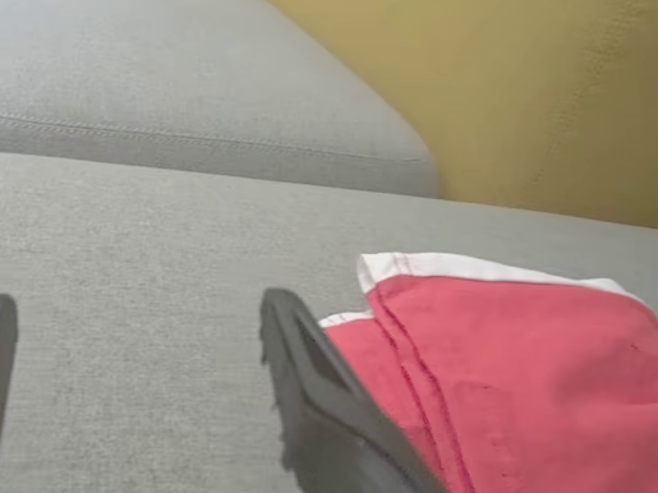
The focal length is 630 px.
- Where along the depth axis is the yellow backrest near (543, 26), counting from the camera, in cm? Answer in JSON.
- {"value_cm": 70.7}
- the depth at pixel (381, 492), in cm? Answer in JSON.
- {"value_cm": 7.2}
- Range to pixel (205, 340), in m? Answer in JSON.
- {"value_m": 0.277}
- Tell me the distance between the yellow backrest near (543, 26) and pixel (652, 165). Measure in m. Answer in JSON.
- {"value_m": 0.180}
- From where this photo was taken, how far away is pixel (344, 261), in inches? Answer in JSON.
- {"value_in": 14.9}
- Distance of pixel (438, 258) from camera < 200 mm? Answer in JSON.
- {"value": false}
